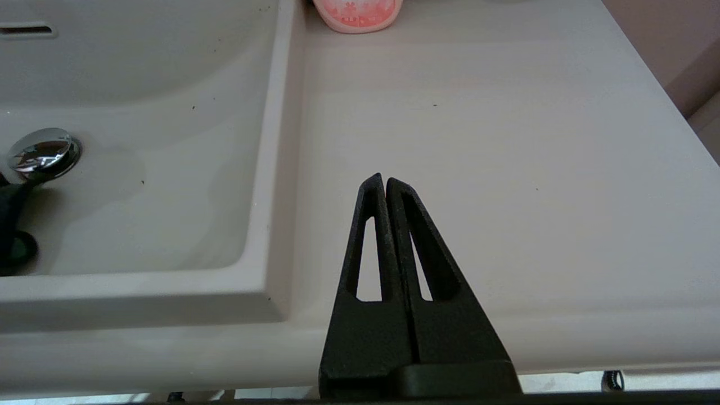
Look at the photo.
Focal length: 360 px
[request] How far is the point at (632, 274) from me, looking through this camera (centimetres)?
[reply] 26.2 cm
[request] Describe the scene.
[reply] A black gripper is held over a pale countertop beside a white sink basin. A shiny metal piece and a dark object sit in the basin at the left. Part of a pink and white item shows at the top edge.
[request] Okay, the chrome drain plug located at (43, 149) versus the point at (255, 314): which one's closer to the camera?
[reply] the point at (255, 314)
[request] Tell me how far into the scene the counter located at (478, 140) sits, measured from the camera. [centimetres]
[reply] 33.3 cm
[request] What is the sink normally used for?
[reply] It is used for washing hands and other things with water.
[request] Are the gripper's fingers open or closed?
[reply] Closed, or very nearly
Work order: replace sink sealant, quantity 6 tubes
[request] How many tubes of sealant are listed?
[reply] The work order lists 6 tubes of sealant.
